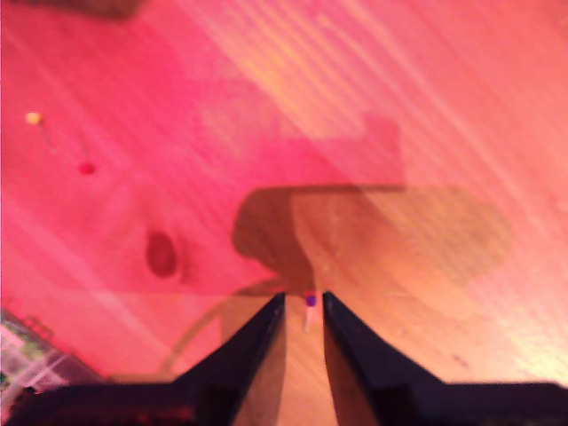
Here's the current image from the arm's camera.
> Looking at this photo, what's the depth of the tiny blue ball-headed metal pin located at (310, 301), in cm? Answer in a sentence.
Along the camera's viewing axis, the tiny blue ball-headed metal pin located at (310, 301) is 14.1 cm out.
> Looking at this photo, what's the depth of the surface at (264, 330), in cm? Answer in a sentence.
Along the camera's viewing axis, the surface at (264, 330) is 10.3 cm out.
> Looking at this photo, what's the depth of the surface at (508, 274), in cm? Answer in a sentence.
Along the camera's viewing axis, the surface at (508, 274) is 13.7 cm out.
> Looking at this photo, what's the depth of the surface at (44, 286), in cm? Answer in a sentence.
Along the camera's viewing axis, the surface at (44, 286) is 14.3 cm out.
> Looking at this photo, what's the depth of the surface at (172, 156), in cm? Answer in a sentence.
Along the camera's viewing axis, the surface at (172, 156) is 13.5 cm out.
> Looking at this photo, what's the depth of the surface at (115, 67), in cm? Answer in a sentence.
Along the camera's viewing axis, the surface at (115, 67) is 13.1 cm out.
